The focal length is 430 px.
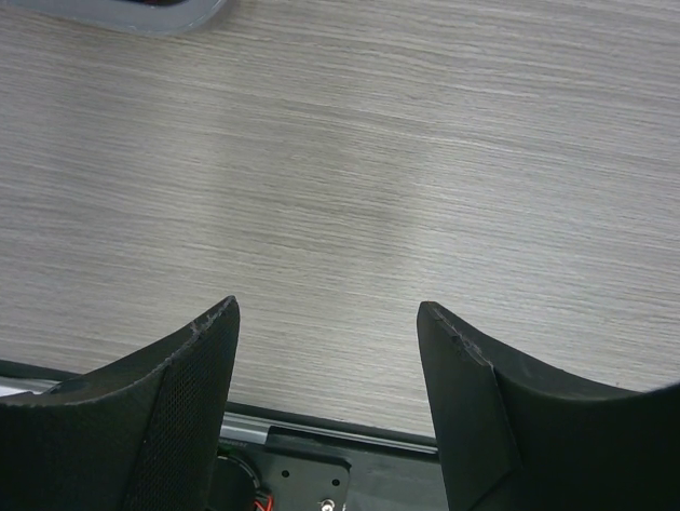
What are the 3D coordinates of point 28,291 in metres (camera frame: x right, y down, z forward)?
(-0.238, 0.027, 0.321)

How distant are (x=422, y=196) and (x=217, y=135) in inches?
5.92

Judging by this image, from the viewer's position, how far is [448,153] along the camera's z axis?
0.29 meters

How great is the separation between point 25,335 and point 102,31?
0.768ft

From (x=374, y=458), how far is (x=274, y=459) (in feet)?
0.26

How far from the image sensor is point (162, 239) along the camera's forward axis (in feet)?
1.02

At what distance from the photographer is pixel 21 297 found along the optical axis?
12.69 inches

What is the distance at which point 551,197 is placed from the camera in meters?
0.30

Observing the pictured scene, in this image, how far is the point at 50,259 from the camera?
0.32m

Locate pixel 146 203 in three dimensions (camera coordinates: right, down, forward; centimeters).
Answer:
(-14.1, -3.8, 30.7)

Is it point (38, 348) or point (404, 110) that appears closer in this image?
point (404, 110)

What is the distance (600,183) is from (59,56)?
387 mm

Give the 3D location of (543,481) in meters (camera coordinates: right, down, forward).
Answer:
(0.032, 0.035, 0.065)

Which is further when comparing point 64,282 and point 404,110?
point 64,282

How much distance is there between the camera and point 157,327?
1.057 ft

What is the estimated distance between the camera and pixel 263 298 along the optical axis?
1.035 ft

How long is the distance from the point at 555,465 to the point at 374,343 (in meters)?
0.26

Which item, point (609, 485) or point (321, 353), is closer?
point (609, 485)

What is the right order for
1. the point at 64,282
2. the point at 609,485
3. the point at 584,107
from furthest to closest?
the point at 64,282 > the point at 584,107 > the point at 609,485

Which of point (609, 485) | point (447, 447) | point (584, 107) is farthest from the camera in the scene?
point (584, 107)

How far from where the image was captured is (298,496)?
1.098 ft

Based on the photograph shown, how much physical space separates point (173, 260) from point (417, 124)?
7.93 inches

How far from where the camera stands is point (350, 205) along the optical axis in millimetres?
302
